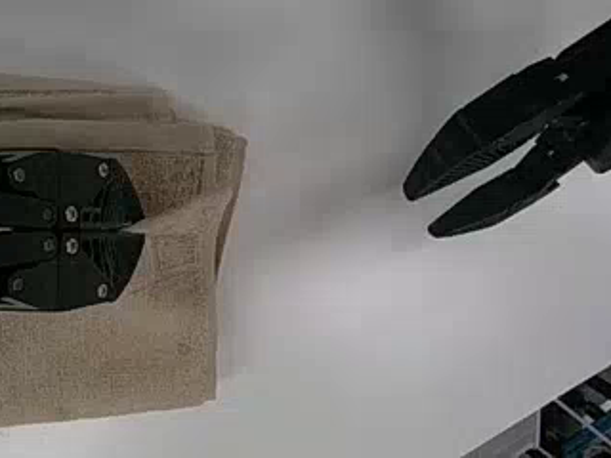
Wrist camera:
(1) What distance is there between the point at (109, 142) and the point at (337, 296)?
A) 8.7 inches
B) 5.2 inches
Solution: A
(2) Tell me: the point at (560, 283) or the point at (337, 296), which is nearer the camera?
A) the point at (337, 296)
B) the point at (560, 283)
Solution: A
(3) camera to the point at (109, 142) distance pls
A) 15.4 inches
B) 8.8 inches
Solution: B
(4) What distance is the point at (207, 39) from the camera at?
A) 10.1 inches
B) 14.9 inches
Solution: A
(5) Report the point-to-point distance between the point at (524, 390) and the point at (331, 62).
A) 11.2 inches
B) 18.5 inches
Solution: B
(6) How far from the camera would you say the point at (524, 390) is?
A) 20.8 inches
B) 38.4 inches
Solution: A
